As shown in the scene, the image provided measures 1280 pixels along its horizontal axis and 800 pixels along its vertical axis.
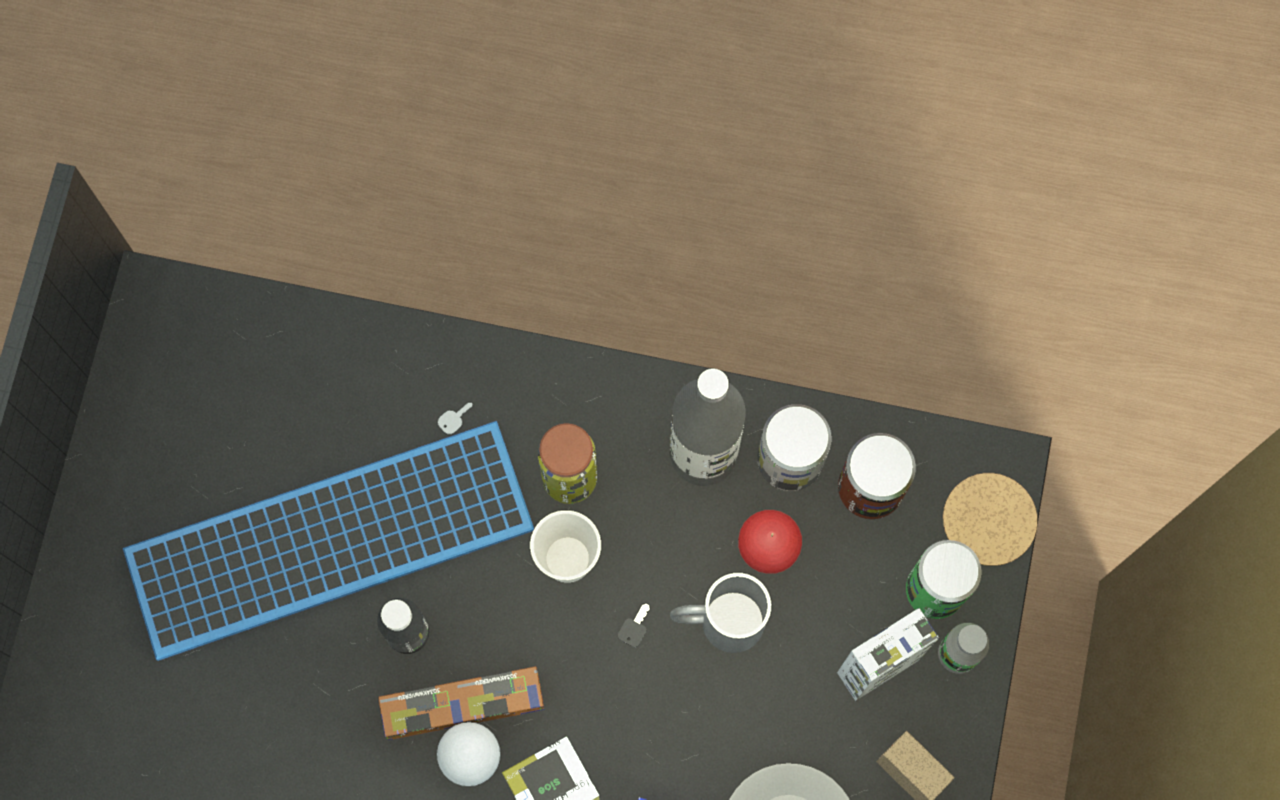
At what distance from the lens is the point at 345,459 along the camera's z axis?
8.228 feet

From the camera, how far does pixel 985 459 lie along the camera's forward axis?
251.1 centimetres

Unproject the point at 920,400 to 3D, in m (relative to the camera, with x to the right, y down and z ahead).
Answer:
(0.414, 0.001, 3.312)

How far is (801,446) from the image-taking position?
240.1 cm

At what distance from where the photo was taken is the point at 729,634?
234.8 centimetres

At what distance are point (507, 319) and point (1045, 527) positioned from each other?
0.848 metres

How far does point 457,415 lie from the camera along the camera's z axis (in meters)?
2.518

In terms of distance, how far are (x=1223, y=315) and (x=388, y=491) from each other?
145.6 cm

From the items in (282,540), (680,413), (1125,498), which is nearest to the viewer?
(680,413)

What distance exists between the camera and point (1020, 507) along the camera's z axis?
98.16 inches

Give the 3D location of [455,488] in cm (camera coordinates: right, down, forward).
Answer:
(-20.4, 9.8, 248.3)

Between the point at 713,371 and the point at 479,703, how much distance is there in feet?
1.530

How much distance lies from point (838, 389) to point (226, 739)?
1217 mm

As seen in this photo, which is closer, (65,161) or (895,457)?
(895,457)

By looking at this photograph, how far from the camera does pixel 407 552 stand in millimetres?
2468

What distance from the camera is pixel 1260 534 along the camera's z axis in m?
2.331

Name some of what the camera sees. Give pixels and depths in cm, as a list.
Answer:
- bottle (963, 648): 235.1 cm
